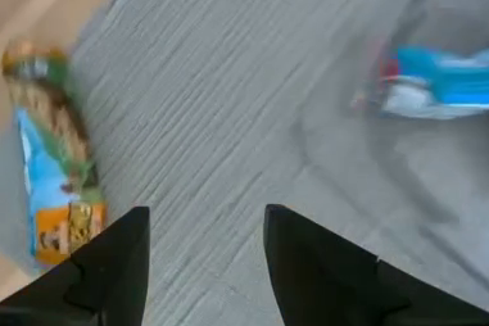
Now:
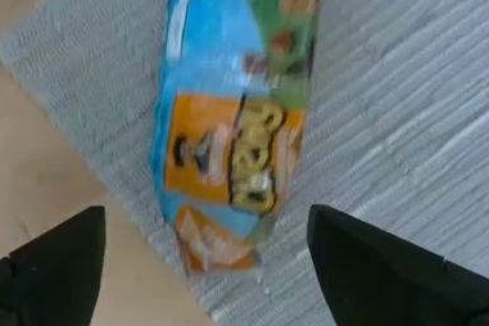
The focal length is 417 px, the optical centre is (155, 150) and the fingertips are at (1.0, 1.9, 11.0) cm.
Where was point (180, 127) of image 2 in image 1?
[41, 227]
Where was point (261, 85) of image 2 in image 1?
[75, 196]
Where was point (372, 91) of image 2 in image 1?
[137, 189]
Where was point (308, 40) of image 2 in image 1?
[87, 170]
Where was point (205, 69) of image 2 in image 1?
[45, 194]
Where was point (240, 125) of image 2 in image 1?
[71, 218]
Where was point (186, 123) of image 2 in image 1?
[44, 224]
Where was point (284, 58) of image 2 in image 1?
[79, 182]
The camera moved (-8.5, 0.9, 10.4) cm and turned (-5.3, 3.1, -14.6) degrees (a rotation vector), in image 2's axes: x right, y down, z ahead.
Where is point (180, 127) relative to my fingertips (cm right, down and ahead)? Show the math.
Match in image 1: (41, 227)
Lens distortion: small
With the camera's turn undone = (41, 227) rotated by (5.3, -3.1, 14.6) degrees = (7, 155)
Parallax in x = 7 - 180 = -173 px
Pixels from centre = 7 - 155 = -148 px
Depth = (focal length · move right - pixels from centre · move ahead) / parallax = (417 · (-8.5) - (-148) · 10.4) / (-173) = (-3544.5 - (-1539.2)) / (-173) = -2005.3 / (-173) = 11.6 cm
Right of the camera = (x - centre x) · depth / focal length = (180 - 155) · 11.6 / 417 = 0.7 cm
Down from the camera = (y - centre y) · depth / focal length = (127 - 150) · 11.6 / 417 = -0.6 cm
From the fingertips = (right, down, depth) - fingertips = (0.7, -0.6, 11.6) - (1.0, 1.9, 11.0) = (-0.3, -2.5, 0.6) cm
Is that point where the fingertips would close? no
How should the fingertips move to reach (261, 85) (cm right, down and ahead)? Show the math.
Match in image 1: (75, 196)
Lens distortion: small
With the camera's turn undone = (75, 196) rotated by (5.3, -3.1, 14.6) degrees = (48, 133)
Parallax in x = 48 - 261 = -213 px
Pixels from centre = 48 - 155 = -107 px
Depth = (focal length · move right - pixels from centre · move ahead) / parallax = (417 · (-8.5) - (-107) · 10.4) / (-213) = (-3544.5 - (-1112.8)) / (-213) = -2431.7 / (-213) = 11.4 cm
Right of the camera = (x - centre x) · depth / focal length = (261 - 155) · 11.4 / 417 = 2.9 cm
Down from the camera = (y - centre y) · depth / focal length = (85 - 150) · 11.4 / 417 = -1.8 cm
From the fingertips = (right, down, depth) - fingertips = (2.9, -1.8, 11.4) - (1.0, 1.9, 11.0) = (1.9, -3.7, 0.4) cm
Is that point where the fingertips would close? no
